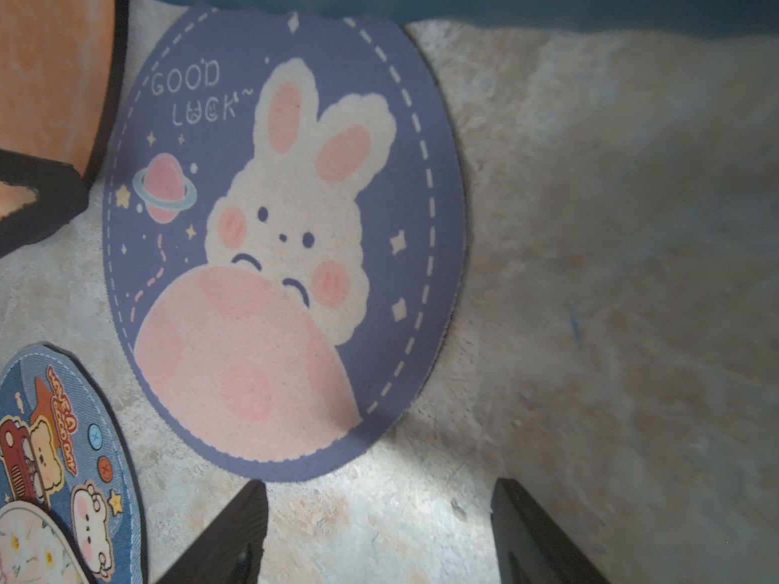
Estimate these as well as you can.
(1) What two moves in the plane perpendicular to the gripper's axis would put the TCP in line with the sheep-print coaster at (285,191)? Reply in plain English.
Solution: Slide 3.7 centimetres left and 6.5 centimetres up.
(2) Tell me the sideways offset of the cartoon coaster at (55,455) relative to the end effector. Reply in plain English.
Solution: It's 20.7 centimetres left.
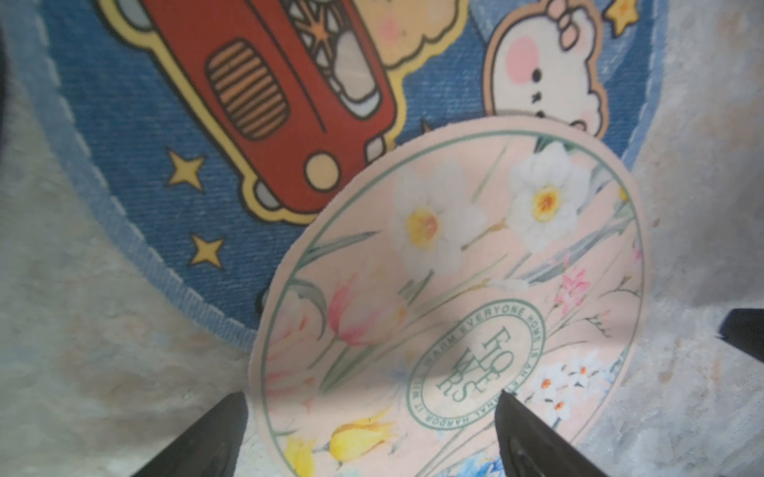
(3) What two moves in the plane perpendicular to the gripper's axis would put the TCP in line with the floral coaster at (460,284)? Reply in plain English.
Solution: Slide 3.2 centimetres right and 3.1 centimetres up.
(4) Tell me the sideways offset of the oval emblem at (481,360) relative to the end effector. Reply in plain English.
Solution: It's 4.6 centimetres right.
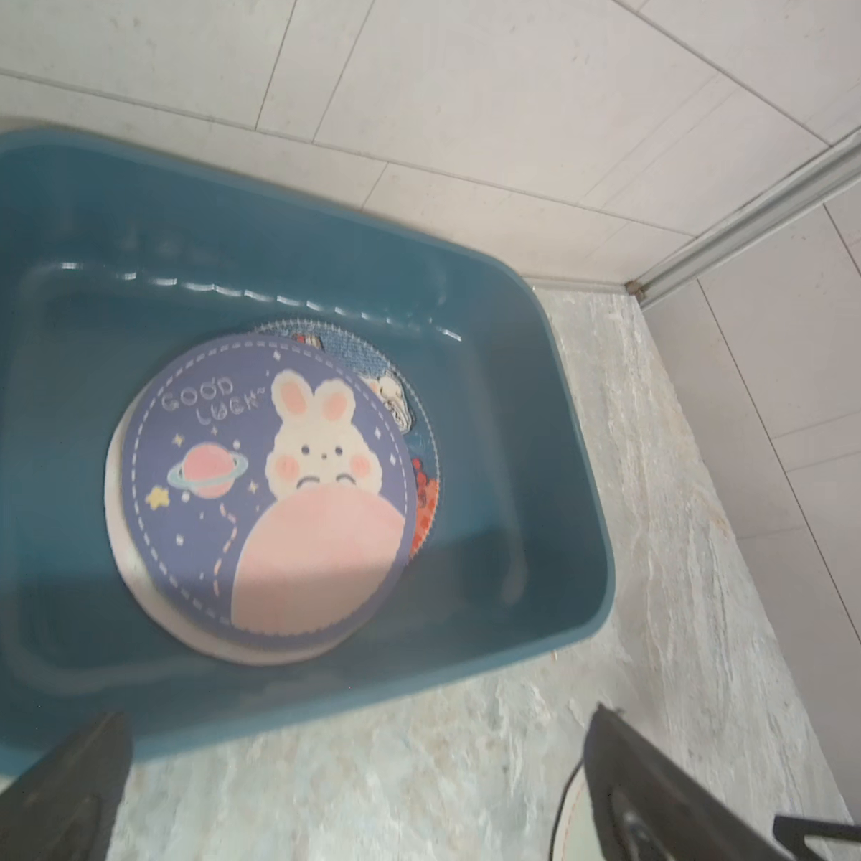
(5) What two moves in the plane perpendicular to the gripper's axis would put the TCP in line with the blue cartoon coaster at (313,333)? Reply in plain English.
Solution: Slide 3.4 centimetres left and 0.3 centimetres up.
(6) Tell me the sideways offset of the purple coaster at (265,476) relative to the end effector. Reply in plain English.
Solution: It's 5.5 centimetres left.
